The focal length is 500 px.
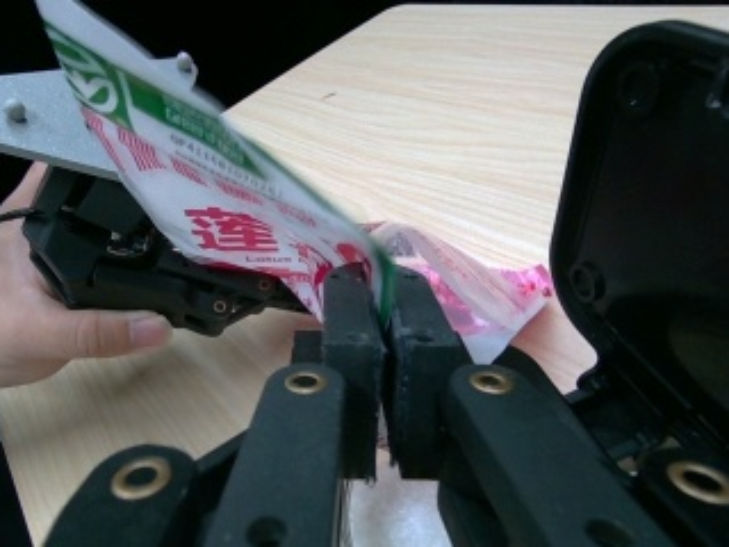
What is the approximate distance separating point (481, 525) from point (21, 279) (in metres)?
0.201

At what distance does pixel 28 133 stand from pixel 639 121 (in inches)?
5.95

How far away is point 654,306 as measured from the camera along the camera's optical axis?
11.0 centimetres

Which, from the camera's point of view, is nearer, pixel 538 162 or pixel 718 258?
pixel 718 258

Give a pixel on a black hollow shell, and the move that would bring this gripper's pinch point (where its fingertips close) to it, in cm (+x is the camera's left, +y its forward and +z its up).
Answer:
(686, 229), offset (-5.9, -1.7, 1.5)

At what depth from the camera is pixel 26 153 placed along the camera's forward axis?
0.131 meters

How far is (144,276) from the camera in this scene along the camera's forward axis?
0.186 metres

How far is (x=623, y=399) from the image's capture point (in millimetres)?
126

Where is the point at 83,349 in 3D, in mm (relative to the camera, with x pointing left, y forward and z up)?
(113, 191, -31)

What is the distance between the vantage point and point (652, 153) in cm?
9.7

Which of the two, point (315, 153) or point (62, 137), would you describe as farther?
point (315, 153)

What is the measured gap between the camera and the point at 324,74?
0.540 m

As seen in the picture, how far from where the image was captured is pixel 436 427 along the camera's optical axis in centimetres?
8.0

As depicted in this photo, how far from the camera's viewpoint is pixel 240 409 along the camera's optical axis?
25.2 cm

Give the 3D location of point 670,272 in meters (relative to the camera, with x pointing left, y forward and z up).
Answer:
(-0.061, 0.103, 0.000)

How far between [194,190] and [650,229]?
10.3cm

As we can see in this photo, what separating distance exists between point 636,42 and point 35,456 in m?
0.321

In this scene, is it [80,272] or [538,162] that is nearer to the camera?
[80,272]
